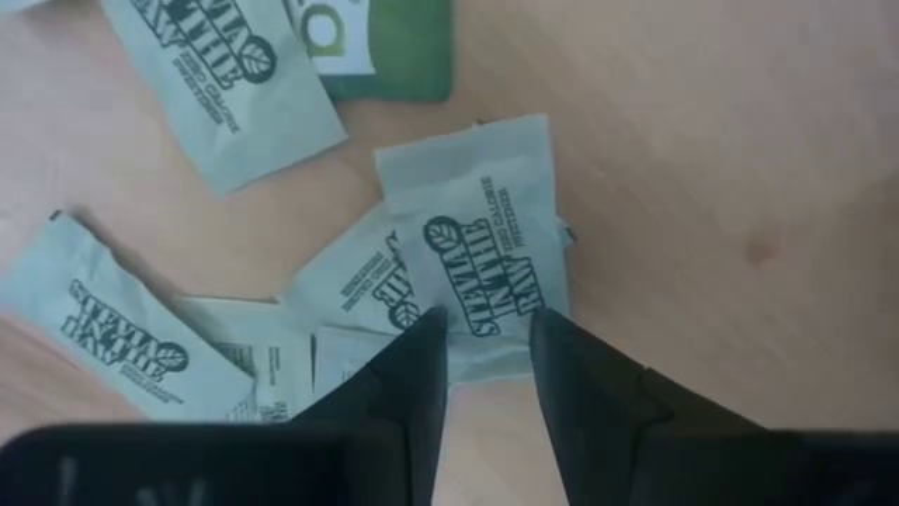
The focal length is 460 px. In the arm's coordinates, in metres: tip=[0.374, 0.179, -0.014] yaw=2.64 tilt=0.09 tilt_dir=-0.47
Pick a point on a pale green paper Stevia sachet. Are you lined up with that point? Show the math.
Pale green paper Stevia sachet: at (478, 239)
Where the gripper would land: (491, 330)
Gap right in the image ≈ -0.004 m
Gap up in the image ≈ 0.023 m
Image right, in the arm's axes = (cos(yaw), sin(yaw)) = (cos(2.64), sin(2.64)) = (-0.877, 0.481)
Image up, in the arm's axes = (-sin(yaw), cos(yaw)) = (-0.481, -0.877)
Move = gap right × image right + gap up × image up = -0.004 × (-0.877, 0.481) + 0.023 × (-0.481, -0.877) = (-0.008, -0.022) m
Goal = tip + move = (0.374, 0.179) + (-0.008, -0.022) = (0.366, 0.157) m
Distance to move = √((-0.008)² + (-0.022)²) = 0.023 m
Lined up (within 0.02 m)? 0.023 ≥ 0.02, so no
